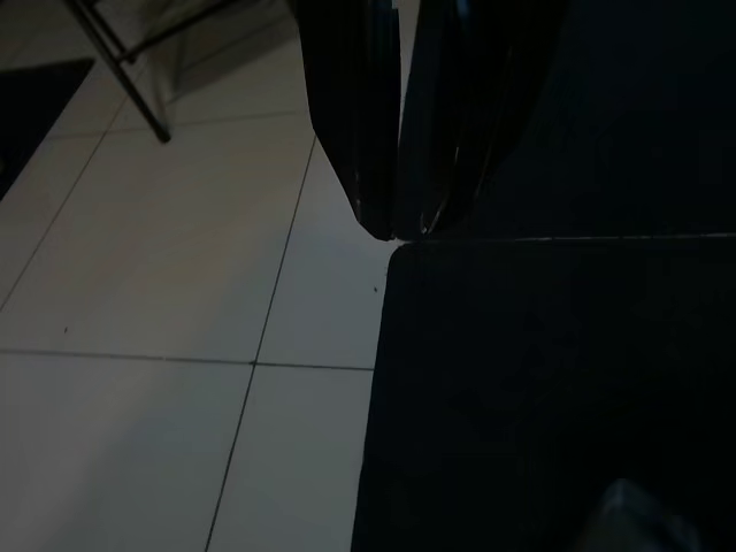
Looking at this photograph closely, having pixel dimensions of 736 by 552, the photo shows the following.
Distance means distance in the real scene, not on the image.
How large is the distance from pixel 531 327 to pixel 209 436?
41.0 centimetres

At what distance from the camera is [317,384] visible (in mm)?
576

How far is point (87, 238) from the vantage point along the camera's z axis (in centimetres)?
84.3

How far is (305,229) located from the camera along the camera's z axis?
734 millimetres

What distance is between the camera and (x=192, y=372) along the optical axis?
2.126 feet

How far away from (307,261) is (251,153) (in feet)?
0.90

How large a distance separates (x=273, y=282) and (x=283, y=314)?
6.4 cm

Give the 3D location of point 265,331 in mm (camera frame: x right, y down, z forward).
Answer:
(-143, 85, 649)

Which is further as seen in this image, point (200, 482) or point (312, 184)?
point (312, 184)

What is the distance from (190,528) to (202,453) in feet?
0.27

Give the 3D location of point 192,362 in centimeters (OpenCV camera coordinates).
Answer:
(-24.7, 13.0, 65.8)

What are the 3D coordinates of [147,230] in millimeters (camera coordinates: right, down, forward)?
(-388, -71, 821)

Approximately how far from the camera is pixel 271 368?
612 millimetres

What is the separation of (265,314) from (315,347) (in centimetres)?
10.6

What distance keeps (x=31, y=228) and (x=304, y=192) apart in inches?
21.55

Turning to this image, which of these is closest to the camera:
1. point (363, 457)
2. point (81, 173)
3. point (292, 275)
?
point (363, 457)

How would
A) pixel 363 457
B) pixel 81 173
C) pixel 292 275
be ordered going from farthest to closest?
1. pixel 81 173
2. pixel 292 275
3. pixel 363 457

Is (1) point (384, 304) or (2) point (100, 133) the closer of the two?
(1) point (384, 304)

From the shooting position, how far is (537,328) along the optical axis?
1.695 ft

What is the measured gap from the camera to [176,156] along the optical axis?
2.904 ft

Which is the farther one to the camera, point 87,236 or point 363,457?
point 87,236

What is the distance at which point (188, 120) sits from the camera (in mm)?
935

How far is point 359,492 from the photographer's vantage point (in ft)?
1.59
